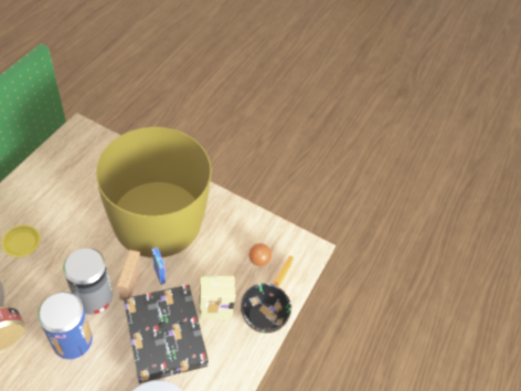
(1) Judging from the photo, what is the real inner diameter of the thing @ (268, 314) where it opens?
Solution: Roughly 3.2 inches
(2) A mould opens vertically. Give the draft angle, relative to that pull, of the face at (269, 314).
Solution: Roughly 89 deg
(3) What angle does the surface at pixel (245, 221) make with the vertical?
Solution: Roughly 90 deg
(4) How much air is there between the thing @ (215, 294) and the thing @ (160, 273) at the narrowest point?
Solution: Roughly 2.7 inches
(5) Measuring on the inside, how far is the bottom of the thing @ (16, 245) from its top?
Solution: Roughly 0.4 inches
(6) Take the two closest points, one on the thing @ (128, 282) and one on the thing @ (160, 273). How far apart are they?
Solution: Roughly 0.9 inches
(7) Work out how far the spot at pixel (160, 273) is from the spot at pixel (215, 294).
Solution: Roughly 4.8 inches
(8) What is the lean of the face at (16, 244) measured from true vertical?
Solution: Roughly 89 deg
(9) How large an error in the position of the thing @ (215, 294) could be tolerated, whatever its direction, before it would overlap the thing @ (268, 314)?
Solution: Roughly 0.5 inches
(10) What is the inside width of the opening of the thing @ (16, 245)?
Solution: Roughly 2.4 inches
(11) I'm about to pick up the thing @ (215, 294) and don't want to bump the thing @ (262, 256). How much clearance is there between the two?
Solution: Roughly 3.0 inches
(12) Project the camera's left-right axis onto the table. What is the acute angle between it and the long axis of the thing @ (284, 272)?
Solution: Roughly 63 deg
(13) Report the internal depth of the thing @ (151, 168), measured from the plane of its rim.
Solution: Roughly 5.8 inches
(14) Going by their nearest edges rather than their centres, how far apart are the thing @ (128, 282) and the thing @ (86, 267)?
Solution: Roughly 0.5 inches
